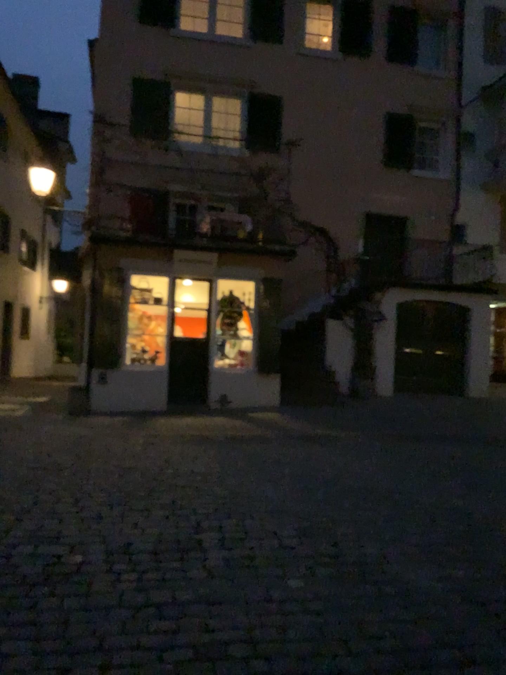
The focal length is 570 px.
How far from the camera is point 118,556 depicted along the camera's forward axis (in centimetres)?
327

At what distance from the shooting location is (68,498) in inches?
173

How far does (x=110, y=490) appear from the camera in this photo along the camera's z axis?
4637 mm

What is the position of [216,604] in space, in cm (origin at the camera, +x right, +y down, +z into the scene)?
(-17, 132, 274)

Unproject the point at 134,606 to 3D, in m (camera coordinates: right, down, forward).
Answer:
(-0.56, 1.31, 2.68)

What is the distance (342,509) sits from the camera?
422 centimetres

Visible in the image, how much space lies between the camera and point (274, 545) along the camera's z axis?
3486 millimetres

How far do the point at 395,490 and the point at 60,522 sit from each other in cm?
265

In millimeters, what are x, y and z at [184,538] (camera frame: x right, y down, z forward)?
(-428, 1317, 3592)

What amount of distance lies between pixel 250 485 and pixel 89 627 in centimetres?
244

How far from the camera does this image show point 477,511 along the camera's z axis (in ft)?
14.0

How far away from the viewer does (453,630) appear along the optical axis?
8.40 ft

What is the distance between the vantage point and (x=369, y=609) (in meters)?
2.73

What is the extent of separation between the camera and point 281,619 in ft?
8.57
